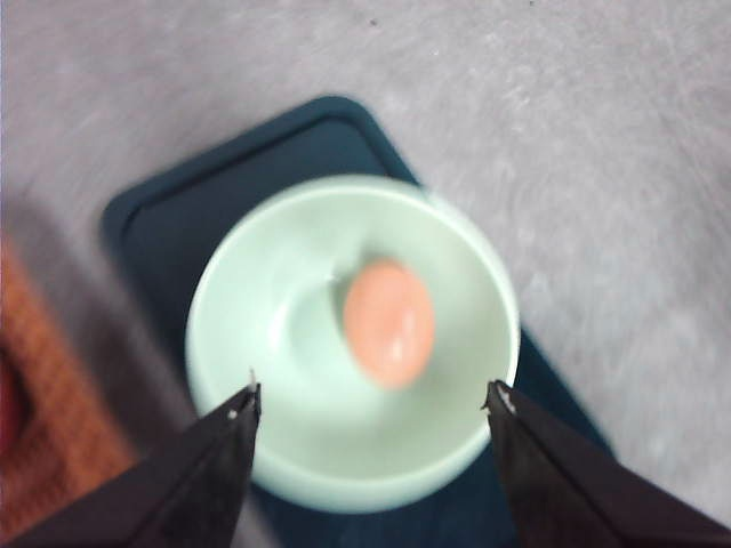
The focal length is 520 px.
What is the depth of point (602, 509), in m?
0.076
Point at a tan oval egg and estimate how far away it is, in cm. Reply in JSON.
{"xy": [386, 314], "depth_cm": 25.5}
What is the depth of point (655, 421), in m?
0.282
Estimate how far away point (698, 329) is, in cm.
30.0
